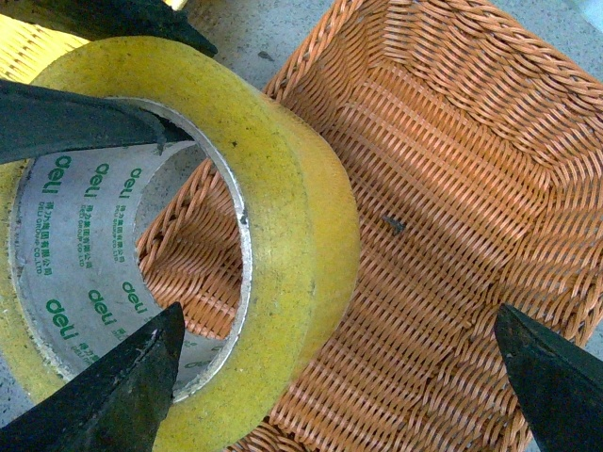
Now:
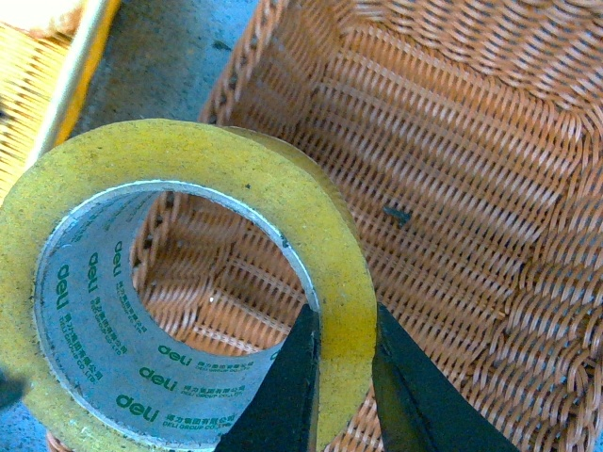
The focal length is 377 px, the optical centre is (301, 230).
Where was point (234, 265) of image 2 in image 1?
hidden
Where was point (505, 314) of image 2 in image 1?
[471, 324]
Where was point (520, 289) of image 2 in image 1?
[487, 304]
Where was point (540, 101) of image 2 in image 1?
[520, 152]
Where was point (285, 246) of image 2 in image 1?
moved
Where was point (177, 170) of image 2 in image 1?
moved
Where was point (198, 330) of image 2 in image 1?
[201, 297]
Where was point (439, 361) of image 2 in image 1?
[411, 356]
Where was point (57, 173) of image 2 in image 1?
moved
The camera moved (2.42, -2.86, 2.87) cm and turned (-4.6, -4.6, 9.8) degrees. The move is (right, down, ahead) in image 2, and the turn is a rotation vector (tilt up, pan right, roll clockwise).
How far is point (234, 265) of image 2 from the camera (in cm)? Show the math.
Match in image 1: hidden, so can't triangulate
Depth ~ 23.2 cm
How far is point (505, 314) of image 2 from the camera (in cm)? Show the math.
Match in image 1: (471, 324)
Lens distortion: small
With the camera's turn undone = (471, 324) rotated by (4.6, 4.6, -9.8) degrees = (518, 262)
Disparity in y = 262 - 314 = -52 px
Pixels from centre = 262 - 230 = 32 px
Depth = (focal length * move down - pixels from centre * move ahead) / disparity = (377 * (-2.86) - 32 * 2.87) / (-52) = (-1078.22 - 91.84) / (-52) = -1170.06 / (-52) = 22.5 cm
